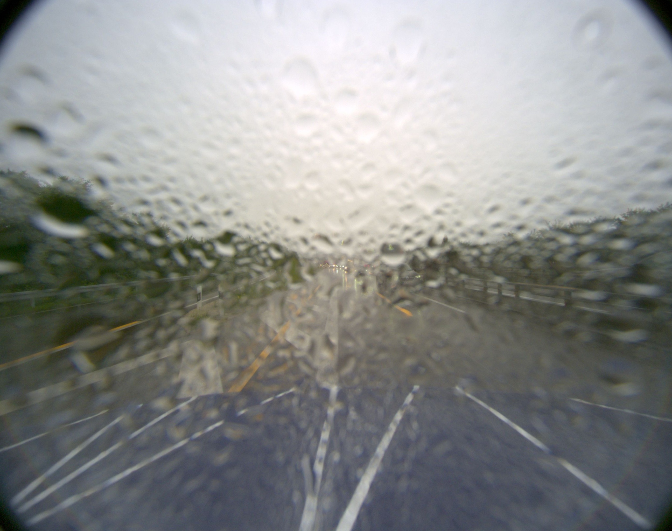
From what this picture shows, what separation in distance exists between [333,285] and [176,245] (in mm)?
20678

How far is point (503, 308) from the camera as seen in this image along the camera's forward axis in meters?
7.51

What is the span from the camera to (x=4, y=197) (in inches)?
486

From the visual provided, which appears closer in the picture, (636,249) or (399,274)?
(399,274)

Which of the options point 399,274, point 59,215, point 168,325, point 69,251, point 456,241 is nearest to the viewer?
point 168,325

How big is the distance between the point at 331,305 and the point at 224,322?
155 inches

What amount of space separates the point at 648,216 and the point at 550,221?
14092 mm

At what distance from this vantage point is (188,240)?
32079 millimetres

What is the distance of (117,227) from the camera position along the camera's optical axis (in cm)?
1817

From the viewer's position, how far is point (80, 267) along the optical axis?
16594 mm

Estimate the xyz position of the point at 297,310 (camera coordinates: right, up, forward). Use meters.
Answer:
(-1.46, -1.55, 8.60)

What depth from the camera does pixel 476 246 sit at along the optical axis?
6750cm

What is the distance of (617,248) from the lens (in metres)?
32.3

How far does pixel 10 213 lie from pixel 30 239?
1993 mm

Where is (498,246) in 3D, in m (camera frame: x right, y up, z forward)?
(39.19, 5.14, 57.42)

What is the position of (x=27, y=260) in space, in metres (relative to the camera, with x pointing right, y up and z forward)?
(-16.56, 0.43, 12.59)

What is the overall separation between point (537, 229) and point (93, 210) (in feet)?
215

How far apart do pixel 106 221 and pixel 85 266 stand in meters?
4.50

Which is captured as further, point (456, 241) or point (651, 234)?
point (456, 241)

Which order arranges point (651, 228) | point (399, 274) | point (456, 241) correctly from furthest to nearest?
point (456, 241)
point (651, 228)
point (399, 274)

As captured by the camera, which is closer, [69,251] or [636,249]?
[69,251]

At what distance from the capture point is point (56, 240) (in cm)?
1376

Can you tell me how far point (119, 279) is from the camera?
1857 centimetres
